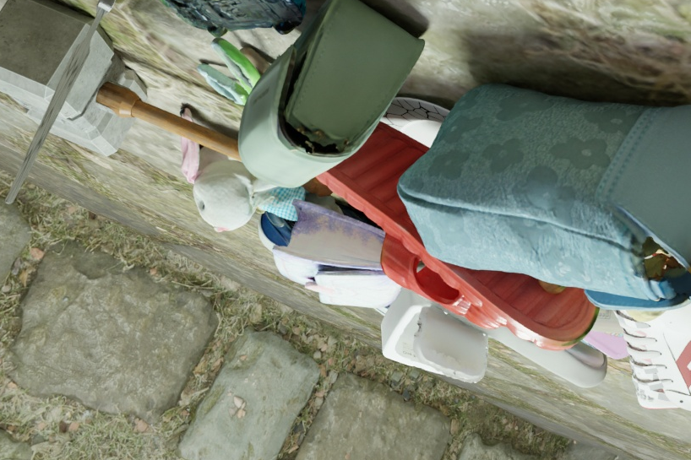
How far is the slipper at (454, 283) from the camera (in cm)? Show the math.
Edge pixels: (354, 154), (565, 349)
Physical span parallel to the image plane: about 20.2 cm
Span in pixels = sqrt((565 - 354)^2 + (349 - 154)^2) = 287 px
Focal length: about 780 px
Distance from the camera = focal length * physical span / span in pixels = 780 * 20.2 / 287 = 54.9 cm
